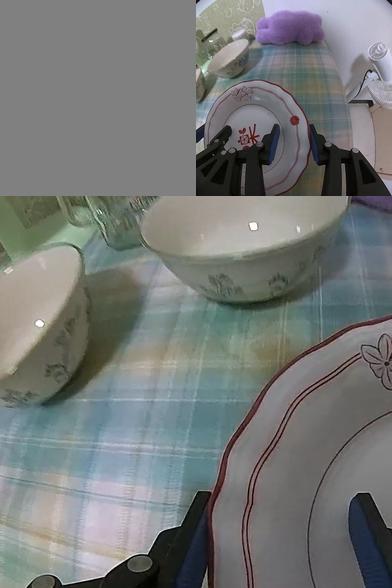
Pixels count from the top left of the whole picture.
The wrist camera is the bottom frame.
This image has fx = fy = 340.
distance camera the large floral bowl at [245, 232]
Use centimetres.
It's about 22.2 centimeters away.
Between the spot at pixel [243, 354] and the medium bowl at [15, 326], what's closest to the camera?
The closer one is the spot at pixel [243, 354].
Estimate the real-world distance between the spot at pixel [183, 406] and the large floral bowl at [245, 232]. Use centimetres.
Close to 13.2 centimeters.
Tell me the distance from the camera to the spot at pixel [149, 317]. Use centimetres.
Roughly 24.8 centimeters.
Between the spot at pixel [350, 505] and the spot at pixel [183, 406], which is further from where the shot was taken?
The spot at pixel [183, 406], it's more distant.
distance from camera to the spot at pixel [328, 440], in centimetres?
About 12.0 centimeters.
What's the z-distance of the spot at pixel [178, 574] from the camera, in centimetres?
It's about 7.6 centimeters away.
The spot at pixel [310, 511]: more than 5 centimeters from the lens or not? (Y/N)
Y
